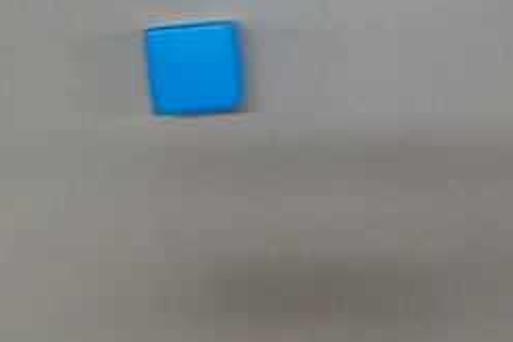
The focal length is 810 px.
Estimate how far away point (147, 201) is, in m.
0.529
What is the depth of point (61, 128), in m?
0.518
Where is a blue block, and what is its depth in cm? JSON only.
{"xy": [194, 61], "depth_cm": 46.3}
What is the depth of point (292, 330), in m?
0.551
